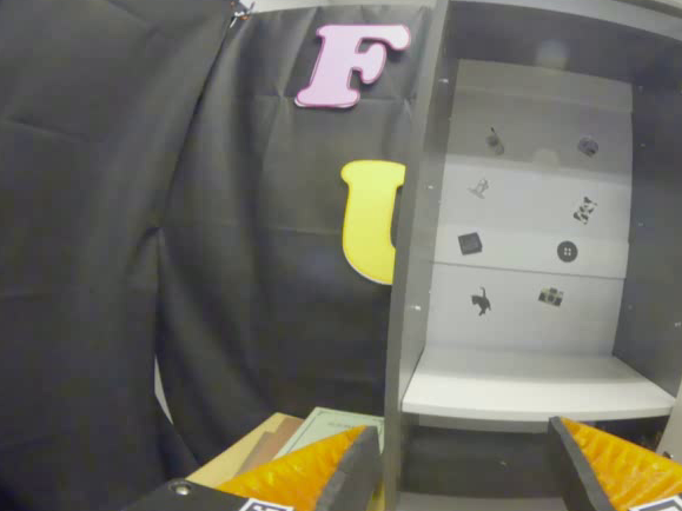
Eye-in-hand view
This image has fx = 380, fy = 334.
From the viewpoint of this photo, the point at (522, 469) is 47.5 cm away.
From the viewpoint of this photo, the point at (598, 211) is 56.3 cm away.
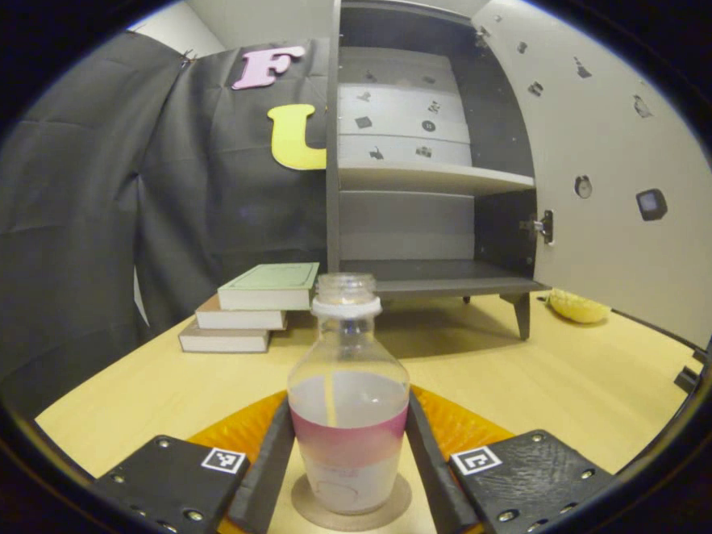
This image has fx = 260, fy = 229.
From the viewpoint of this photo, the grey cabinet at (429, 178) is 41.4 cm away.
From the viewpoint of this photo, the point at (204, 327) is 41.2 cm away.
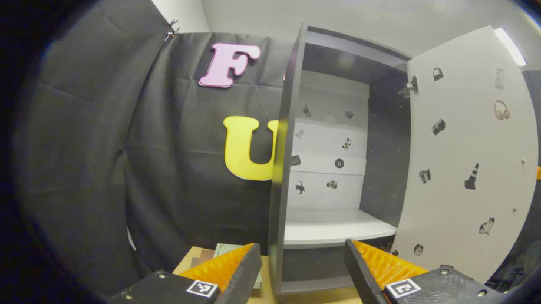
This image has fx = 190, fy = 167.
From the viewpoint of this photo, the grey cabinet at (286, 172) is 39.5 cm away.
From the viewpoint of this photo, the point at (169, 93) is 86.5 cm away.
